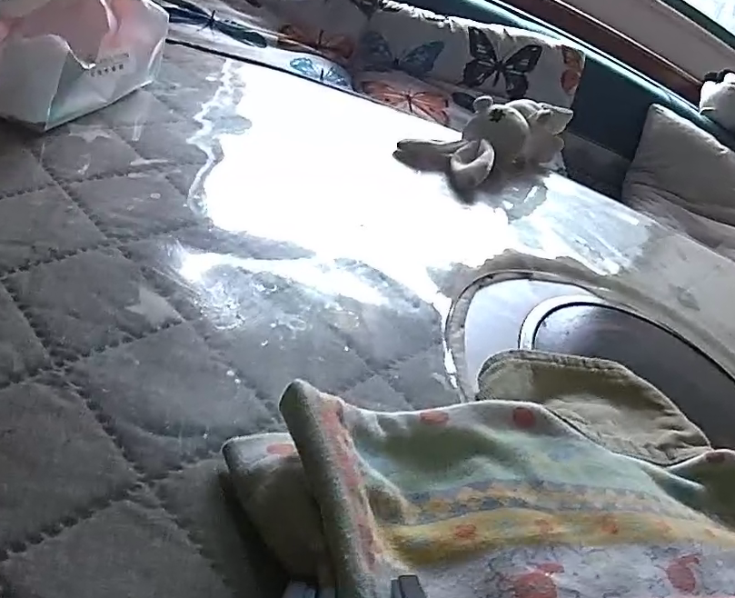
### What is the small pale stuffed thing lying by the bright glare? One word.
Toy

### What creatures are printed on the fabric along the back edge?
The fabric is printed with butterflies.

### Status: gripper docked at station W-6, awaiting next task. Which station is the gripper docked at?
The gripper is docked at station W-6.

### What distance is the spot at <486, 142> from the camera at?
~49.7 centimetres.

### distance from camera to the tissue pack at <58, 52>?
~30.5 centimetres.

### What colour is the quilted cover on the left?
The quilted cover is grey.

